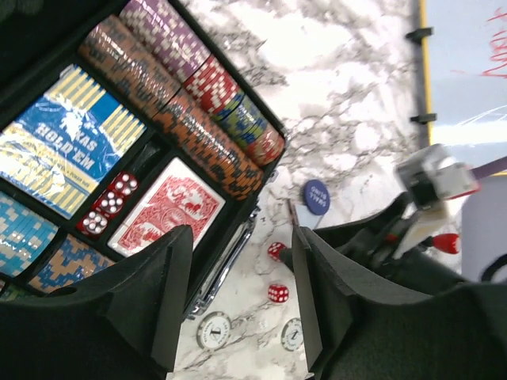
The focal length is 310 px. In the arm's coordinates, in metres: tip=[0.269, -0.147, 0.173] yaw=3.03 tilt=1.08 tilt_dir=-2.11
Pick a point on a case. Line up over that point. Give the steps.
Case: at (40, 43)
Where the gripper would land: (149, 224)
Error right in the image ≈ -0.080 m
Error up in the image ≈ 0.118 m
Image right, in the arm's axes = (cos(yaw), sin(yaw)) = (cos(3.03), sin(3.03)) = (-0.994, 0.111)
Image up, in the arm's axes = (-sin(yaw), cos(yaw)) = (-0.111, -0.994)
Move = error right * image right + error up * image up = -0.080 * (-0.994, 0.111) + 0.118 * (-0.111, -0.994) = (0.066, -0.126) m
Goal = tip + move = (0.269, -0.147) + (0.066, -0.126) = (0.335, -0.273) m
Distance to move = sqrt(0.066^2 + (-0.126)^2) = 0.142 m
Already lined up (within 0.02 m)? 0.142 >= 0.02, so no
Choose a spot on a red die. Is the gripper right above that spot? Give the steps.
Red die: at (277, 292)
Where the gripper would land: (149, 224)
Error right in the image ≈ 0.153 m
Error up in the image ≈ -0.082 m
Image right, in the arm's axes = (cos(yaw), sin(yaw)) = (cos(3.03), sin(3.03)) = (-0.994, 0.111)
Image up, in the arm's axes = (-sin(yaw), cos(yaw)) = (-0.111, -0.994)
Move = error right * image right + error up * image up = 0.153 * (-0.994, 0.111) + (-0.082) * (-0.111, -0.994) = (-0.143, 0.098) m
Goal = tip + move = (0.269, -0.147) + (-0.143, 0.098) = (0.126, -0.049) m
Distance to move = sqrt((-0.143)^2 + 0.098^2) = 0.173 m
Lined up (within 0.02 m)? 0.173 >= 0.02, so no
